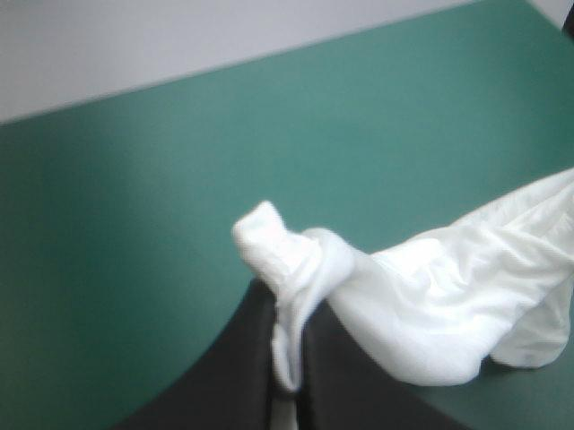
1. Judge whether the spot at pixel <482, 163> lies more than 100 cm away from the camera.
no
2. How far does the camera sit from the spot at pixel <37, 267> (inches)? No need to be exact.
Maybe 21 in.
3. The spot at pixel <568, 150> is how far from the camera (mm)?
I'd estimate 646 mm.
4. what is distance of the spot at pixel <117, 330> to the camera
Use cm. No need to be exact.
Approximately 48 cm.
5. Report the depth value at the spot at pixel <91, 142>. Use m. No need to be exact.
Around 0.63 m.
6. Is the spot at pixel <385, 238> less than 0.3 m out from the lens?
no
